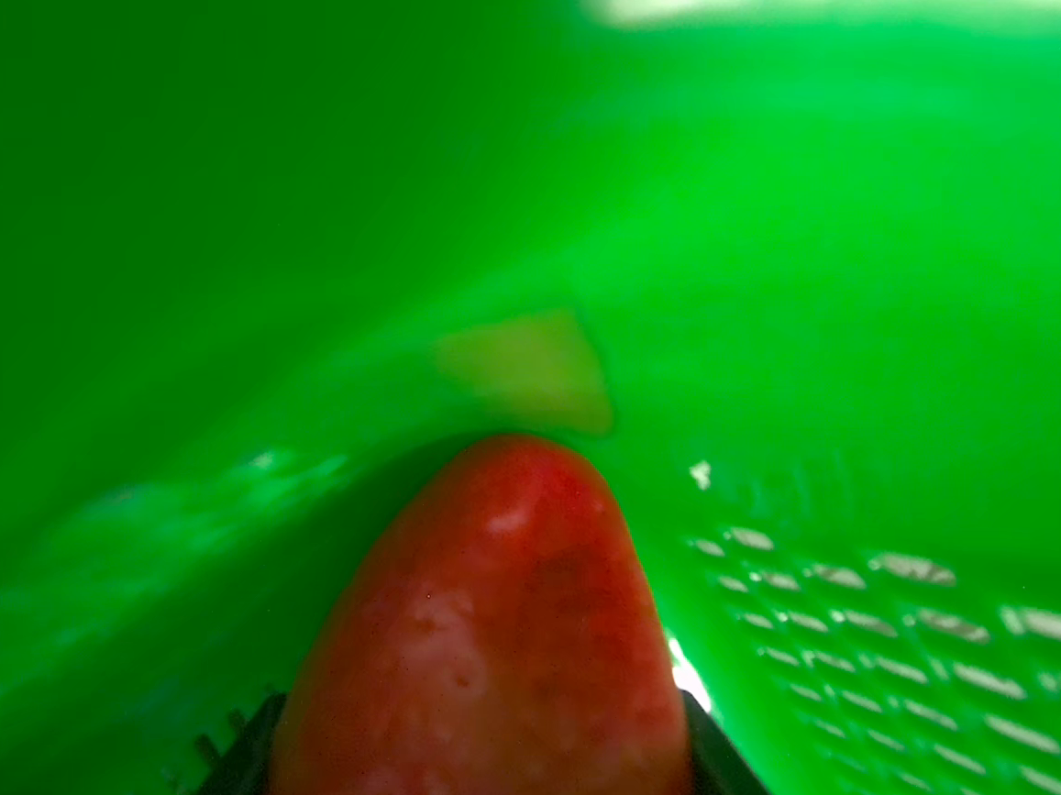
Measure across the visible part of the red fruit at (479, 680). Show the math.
True span ≈ 4.7 cm
Edge pixels: (297, 680), (672, 680)
Span in pixels = 672 - 297 = 375 px
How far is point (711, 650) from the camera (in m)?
0.11
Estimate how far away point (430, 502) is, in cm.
8.7
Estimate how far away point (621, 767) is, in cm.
7.0
